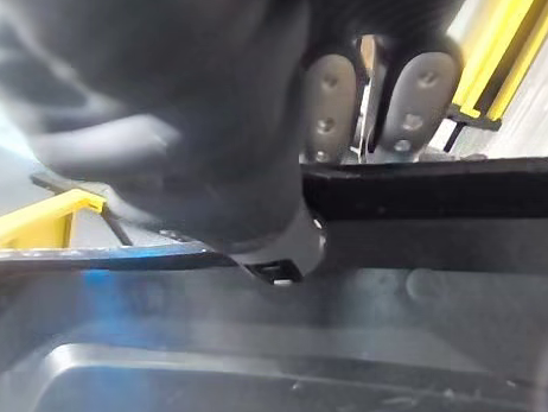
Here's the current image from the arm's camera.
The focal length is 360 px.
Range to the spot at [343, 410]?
126 millimetres.

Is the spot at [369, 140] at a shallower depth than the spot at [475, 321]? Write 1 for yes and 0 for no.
1

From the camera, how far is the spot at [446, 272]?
137 millimetres.

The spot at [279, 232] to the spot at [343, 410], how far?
79 millimetres.

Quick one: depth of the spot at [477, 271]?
129 millimetres.

